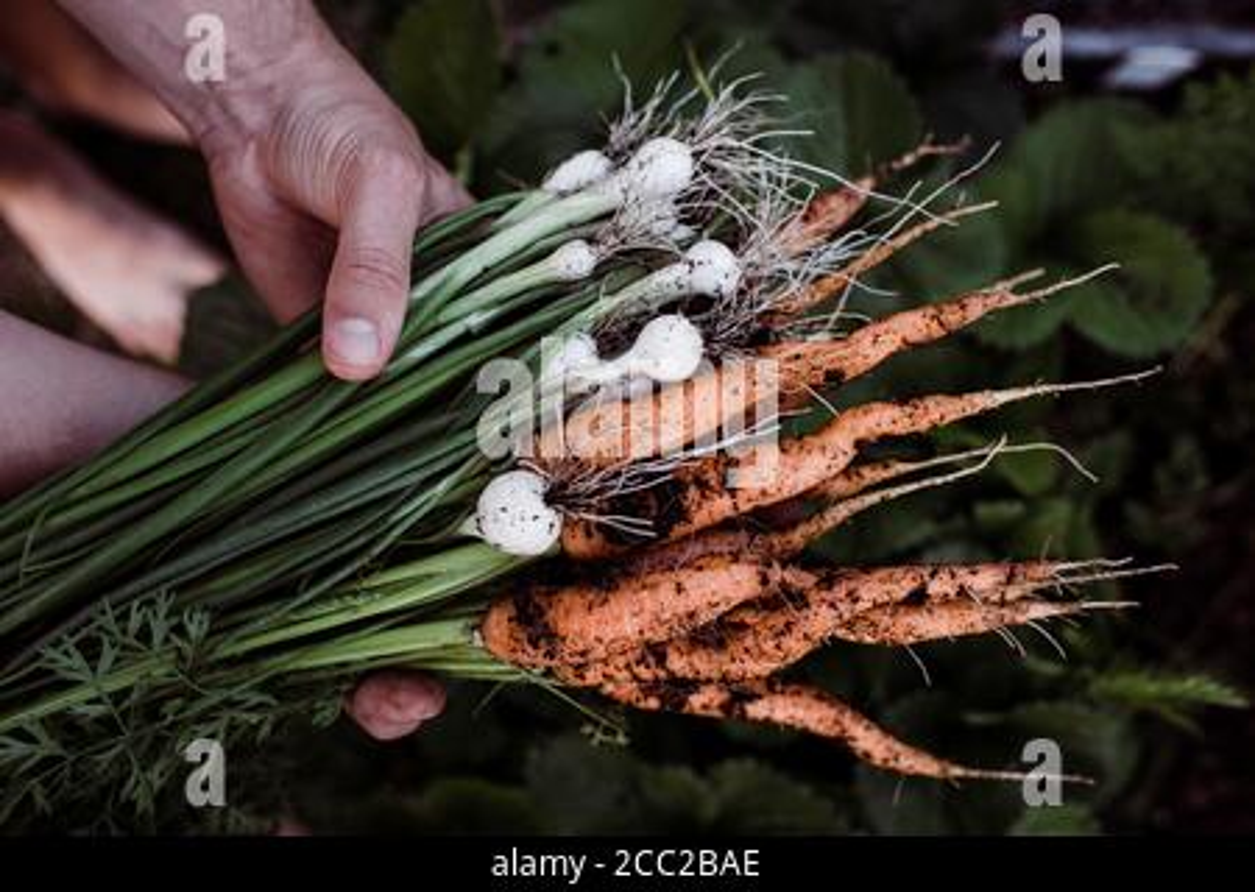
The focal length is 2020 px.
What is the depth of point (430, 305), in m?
0.573
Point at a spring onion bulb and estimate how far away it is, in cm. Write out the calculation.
Pixel: (637, 363)
Endpoints: (545, 374), (704, 344)
Span in pixels = sqrt((704 - 545)**2 + (374 - 344)**2) = 162 px
Actual span ~ 4.4 cm
Depth = focal length * actual span / span in pixels = 2020 * 4.4 / 162 = 54.9 cm
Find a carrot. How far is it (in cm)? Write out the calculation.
Pixel: (782, 469)
Endpoints: (564, 542), (1144, 374)
Span in pixels = sqrt((1144 - 564)**2 + (542 - 374)**2) = 604 px
Actual span ~ 16.7 cm
Depth = focal length * actual span / span in pixels = 2020 * 16.7 / 604 = 55.9 cm
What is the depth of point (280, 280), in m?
0.686
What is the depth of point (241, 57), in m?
0.650
